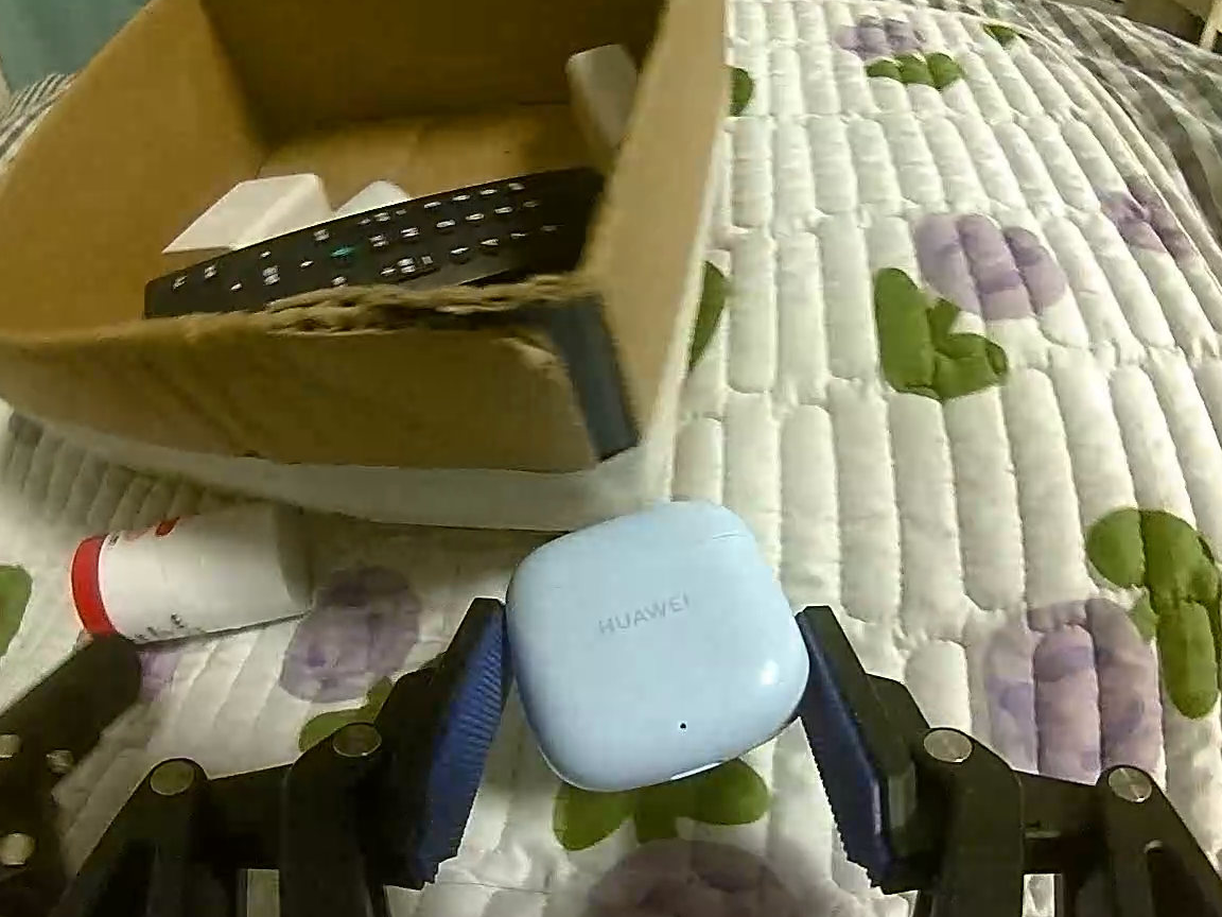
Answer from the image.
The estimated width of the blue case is 1.8 inches.
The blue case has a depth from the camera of 3.9 inches.
